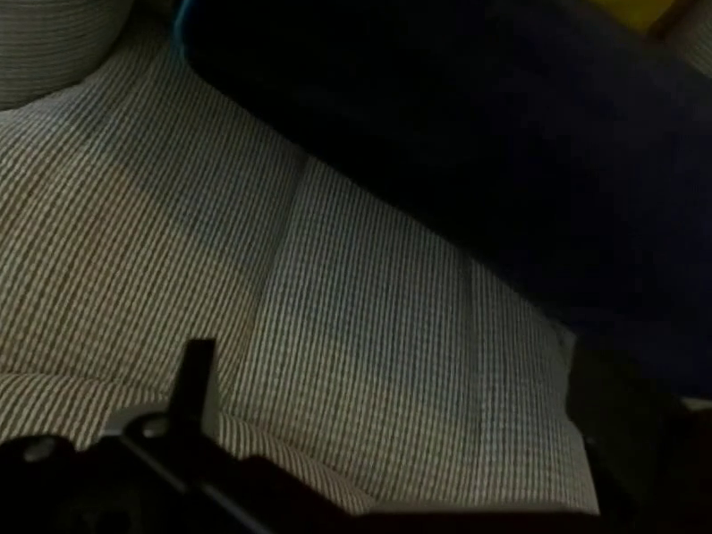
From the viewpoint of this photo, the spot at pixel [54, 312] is 35.5 centimetres away.
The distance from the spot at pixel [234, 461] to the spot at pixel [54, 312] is 30.0 centimetres.
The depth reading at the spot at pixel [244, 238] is 46.0 centimetres.
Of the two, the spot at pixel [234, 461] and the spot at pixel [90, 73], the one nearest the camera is the spot at pixel [234, 461].
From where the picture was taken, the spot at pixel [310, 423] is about 41.0 centimetres away.
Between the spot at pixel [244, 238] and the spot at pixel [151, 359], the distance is 11.5 centimetres.
